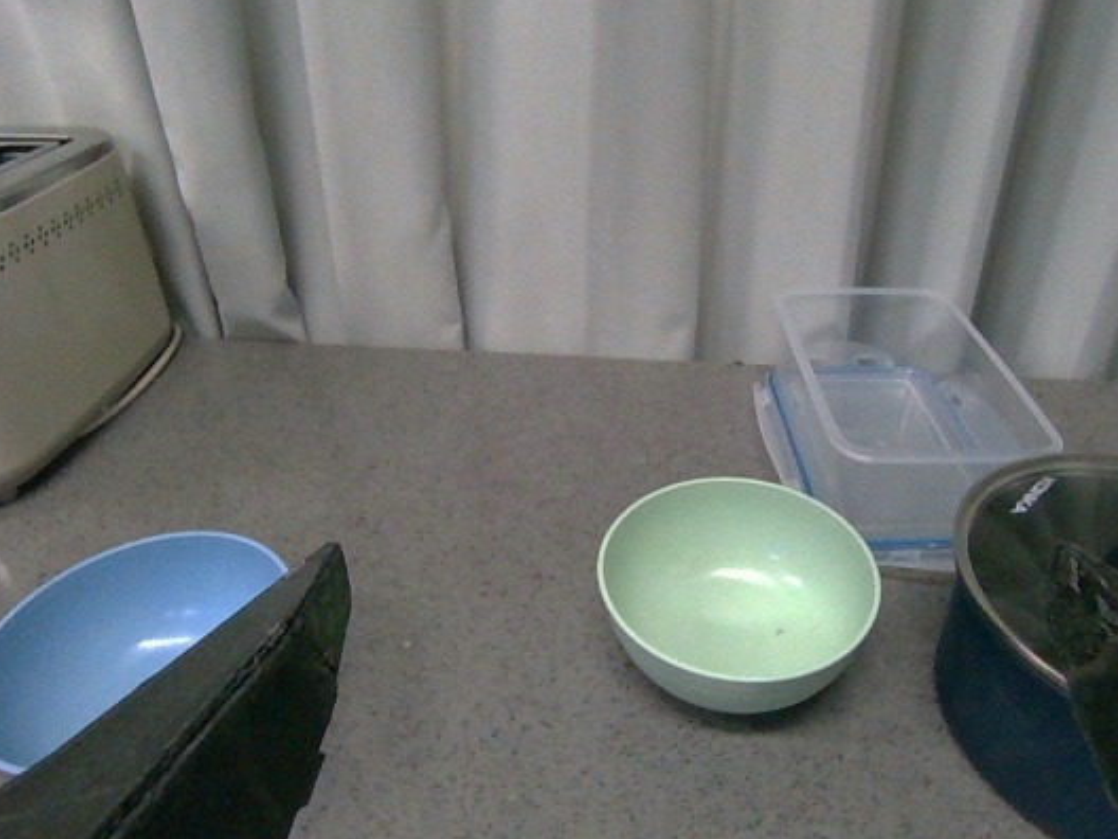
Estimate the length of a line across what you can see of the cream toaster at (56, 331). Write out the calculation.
Physical size: about 23.0 cm
Edge pixels: (56, 130), (56, 456)
Size in the image = 456 - 130 = 326 px
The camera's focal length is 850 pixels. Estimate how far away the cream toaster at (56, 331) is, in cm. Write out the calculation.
Distance from the camera = focal length * physical size / size in the image = 850 * 23.0 / 326 = 60.0 cm
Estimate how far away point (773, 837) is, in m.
0.344
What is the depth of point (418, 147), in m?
0.601
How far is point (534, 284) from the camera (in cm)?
66.0
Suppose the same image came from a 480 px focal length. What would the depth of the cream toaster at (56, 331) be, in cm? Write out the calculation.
Distance from the camera = focal length * physical size / size in the image = 480 * 23.0 / 326 = 33.9 cm
